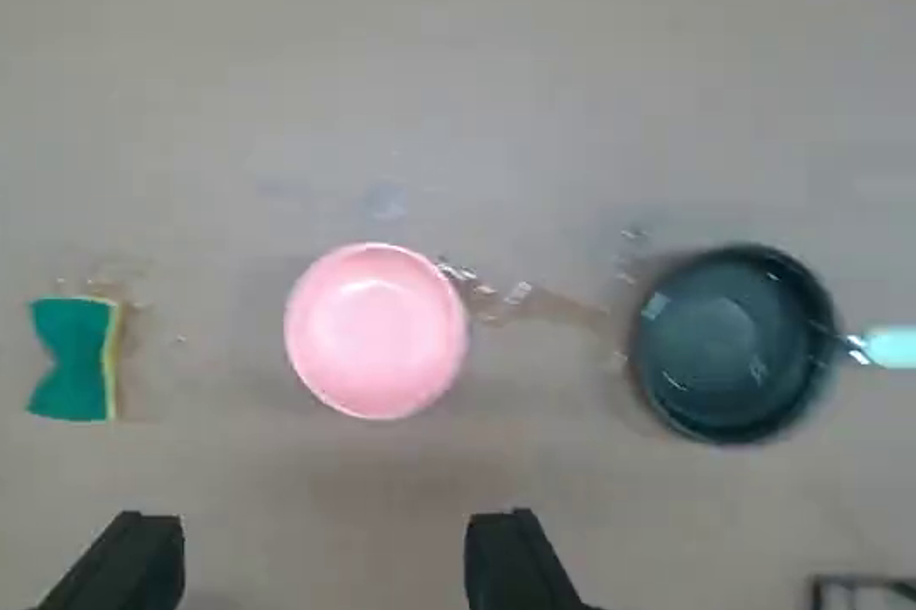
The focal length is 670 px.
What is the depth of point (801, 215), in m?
0.547
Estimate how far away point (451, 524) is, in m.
0.574
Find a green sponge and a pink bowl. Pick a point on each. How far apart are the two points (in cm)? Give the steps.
Green sponge: pixel (78, 329), depth ≈ 54.8 cm
Pink bowl: pixel (375, 320), depth ≈ 54.8 cm
Difference in the image plane ≈ 24.6 cm
Depth difference = 54.8 - 54.8 = 0.0 cm
Straight-line distance = √(difference in the image plane² + depth difference²) = √(24.6² + 0.0²) = 24.6 cm
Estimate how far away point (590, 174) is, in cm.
54.9
